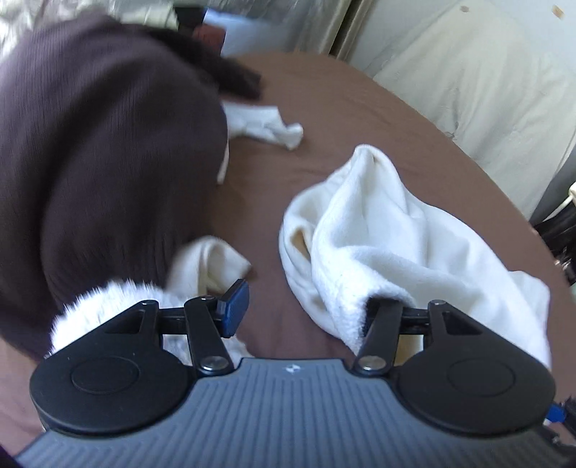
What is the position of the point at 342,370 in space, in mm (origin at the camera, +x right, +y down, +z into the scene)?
(13, 35, 61)

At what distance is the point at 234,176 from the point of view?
33.9 centimetres

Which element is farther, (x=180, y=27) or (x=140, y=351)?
(x=180, y=27)

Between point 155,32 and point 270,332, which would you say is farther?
point 155,32

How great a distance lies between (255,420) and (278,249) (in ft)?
0.834

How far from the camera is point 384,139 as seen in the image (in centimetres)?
53.3

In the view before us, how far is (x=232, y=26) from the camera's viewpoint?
797mm

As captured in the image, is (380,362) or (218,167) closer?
(380,362)

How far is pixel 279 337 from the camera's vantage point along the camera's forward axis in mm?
243

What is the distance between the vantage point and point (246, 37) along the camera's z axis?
2.965 feet

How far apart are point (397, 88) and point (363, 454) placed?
1149 mm

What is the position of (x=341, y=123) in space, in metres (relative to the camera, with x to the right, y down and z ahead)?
(0.099, -0.208, 0.507)

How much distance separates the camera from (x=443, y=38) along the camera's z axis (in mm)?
720

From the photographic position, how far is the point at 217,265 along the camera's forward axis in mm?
239

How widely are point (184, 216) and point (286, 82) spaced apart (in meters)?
0.448

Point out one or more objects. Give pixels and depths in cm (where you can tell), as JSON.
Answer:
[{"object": "brown worktop", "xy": [324, 108], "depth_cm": 52.2}, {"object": "dark sweater", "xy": [101, 151]}, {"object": "fleece", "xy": [382, 248]}]

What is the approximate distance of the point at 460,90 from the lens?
751mm

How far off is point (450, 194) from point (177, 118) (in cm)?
52.0
